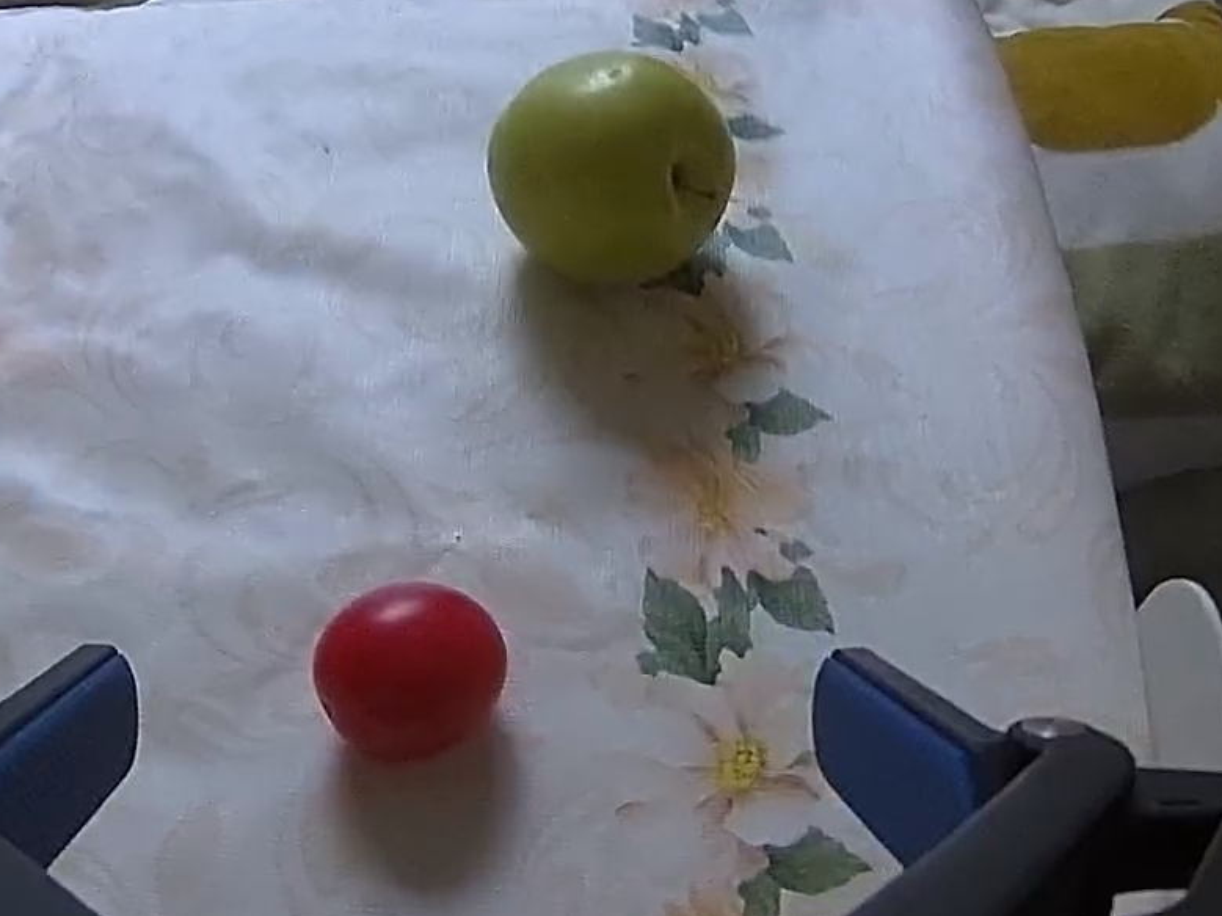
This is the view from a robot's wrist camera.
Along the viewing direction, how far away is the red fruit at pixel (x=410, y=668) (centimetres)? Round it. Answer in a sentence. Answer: I'd say 19 cm.
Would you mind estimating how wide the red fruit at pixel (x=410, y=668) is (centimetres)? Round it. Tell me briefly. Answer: Just about 3 cm.
